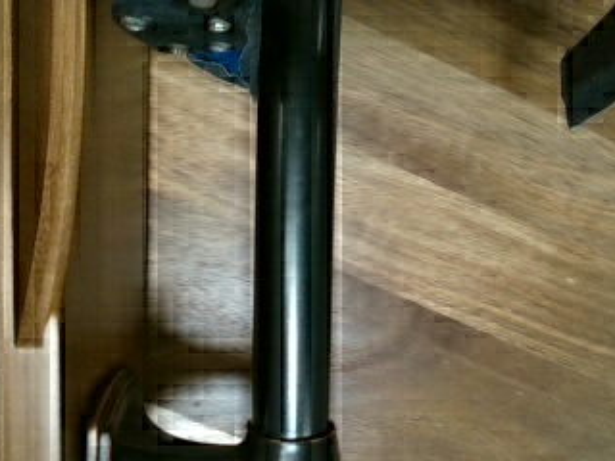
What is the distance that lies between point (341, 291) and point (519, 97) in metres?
0.099

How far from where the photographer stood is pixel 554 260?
231mm

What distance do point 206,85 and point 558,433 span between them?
0.190 metres

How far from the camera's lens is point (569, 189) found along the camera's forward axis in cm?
23.0

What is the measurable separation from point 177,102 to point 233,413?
11.8cm

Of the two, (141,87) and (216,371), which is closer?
(141,87)

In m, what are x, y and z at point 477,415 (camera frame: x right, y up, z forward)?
(0.066, -0.072, 0.233)

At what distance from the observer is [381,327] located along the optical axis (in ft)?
0.746

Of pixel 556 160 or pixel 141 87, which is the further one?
pixel 556 160

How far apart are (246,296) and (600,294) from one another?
0.451 ft

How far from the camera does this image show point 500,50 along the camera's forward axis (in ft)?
0.730

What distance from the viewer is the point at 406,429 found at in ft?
0.756

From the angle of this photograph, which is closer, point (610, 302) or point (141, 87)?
point (141, 87)

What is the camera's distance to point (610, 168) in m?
0.231

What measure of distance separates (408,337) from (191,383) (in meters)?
0.084

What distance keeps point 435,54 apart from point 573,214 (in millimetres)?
81

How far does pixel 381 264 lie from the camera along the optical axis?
22.6 cm

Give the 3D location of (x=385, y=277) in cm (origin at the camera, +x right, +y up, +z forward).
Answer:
(3.0, -1.8, 22.6)

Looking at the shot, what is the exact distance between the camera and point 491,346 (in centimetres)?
23.2

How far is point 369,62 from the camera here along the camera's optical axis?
21.9 centimetres

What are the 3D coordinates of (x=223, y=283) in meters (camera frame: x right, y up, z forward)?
(-0.031, -0.020, 0.221)
